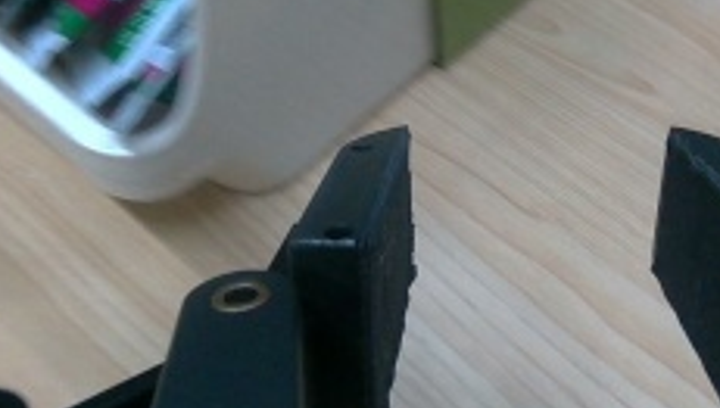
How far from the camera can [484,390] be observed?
185 millimetres

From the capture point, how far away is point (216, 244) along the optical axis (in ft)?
0.667

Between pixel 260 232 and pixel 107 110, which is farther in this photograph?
pixel 260 232

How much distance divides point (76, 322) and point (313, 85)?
0.279 feet

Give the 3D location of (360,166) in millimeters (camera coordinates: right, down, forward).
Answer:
(0, -5, 94)

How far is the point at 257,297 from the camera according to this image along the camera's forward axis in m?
0.074

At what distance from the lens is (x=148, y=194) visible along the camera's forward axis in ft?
0.532

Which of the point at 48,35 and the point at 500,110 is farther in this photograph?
the point at 500,110

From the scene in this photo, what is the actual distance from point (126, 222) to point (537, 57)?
0.168 m

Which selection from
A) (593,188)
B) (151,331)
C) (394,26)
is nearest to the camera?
(151,331)

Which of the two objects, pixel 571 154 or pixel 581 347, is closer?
pixel 581 347

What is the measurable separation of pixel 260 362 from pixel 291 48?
0.114 m

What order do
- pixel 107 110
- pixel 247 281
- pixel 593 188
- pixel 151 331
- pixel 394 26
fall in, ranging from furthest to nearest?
1. pixel 593 188
2. pixel 394 26
3. pixel 151 331
4. pixel 107 110
5. pixel 247 281

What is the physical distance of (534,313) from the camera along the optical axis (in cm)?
20.1

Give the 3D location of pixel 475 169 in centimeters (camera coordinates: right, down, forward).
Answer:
(4.0, -1.2, 23.1)

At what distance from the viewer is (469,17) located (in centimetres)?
24.1

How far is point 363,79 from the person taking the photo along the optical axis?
21.5 centimetres

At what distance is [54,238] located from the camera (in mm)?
199

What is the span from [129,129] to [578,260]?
13.8cm

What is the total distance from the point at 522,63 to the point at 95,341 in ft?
0.592

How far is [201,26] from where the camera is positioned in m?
0.131

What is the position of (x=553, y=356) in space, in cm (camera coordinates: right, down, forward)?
(5.6, 4.4, 19.3)

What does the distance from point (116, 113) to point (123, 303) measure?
0.186 ft
